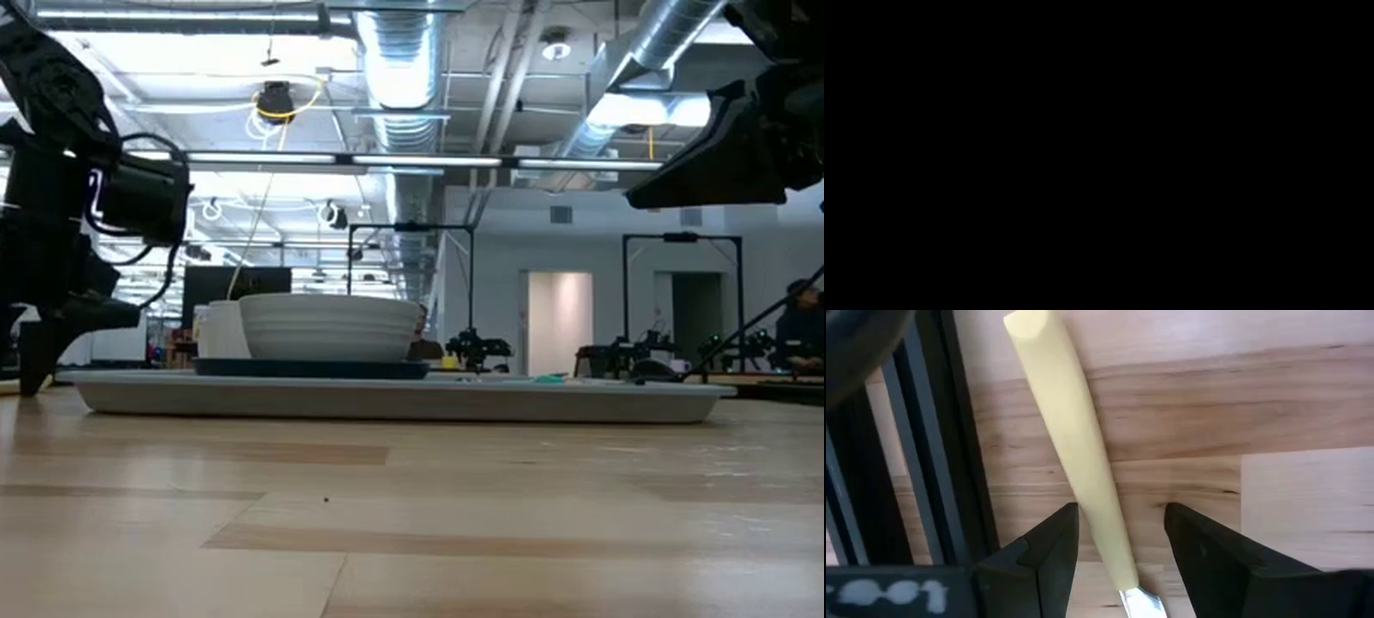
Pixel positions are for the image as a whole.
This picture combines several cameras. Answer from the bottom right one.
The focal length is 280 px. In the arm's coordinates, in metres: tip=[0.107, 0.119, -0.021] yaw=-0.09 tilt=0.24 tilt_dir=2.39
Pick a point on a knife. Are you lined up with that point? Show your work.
Knife: pixel (1075, 455)
Where the gripper would land: (1127, 515)
Gap right in the image ≈ -0.018 m
Gap up in the image ≈ 0.025 m
Image right, in the arm's axes = (cos(yaw), sin(yaw)) = (cos(-0.09), sin(-0.09)) = (0.996, -0.090)
Image up, in the arm's axes = (-sin(yaw), cos(yaw)) = (0.090, 0.996)
Move = gap right × image right + gap up × image up = -0.018 × (0.996, -0.090) + 0.025 × (0.090, 0.996) = (-0.016, 0.027) m
Target = tip + move = (0.107, 0.119) + (-0.016, 0.027) = (0.091, 0.146) m
Length of the move = √((-0.016)² + 0.027²) = 0.031 m
Lined up (within 0.02 m)? 0.031 ≥ 0.02, so no
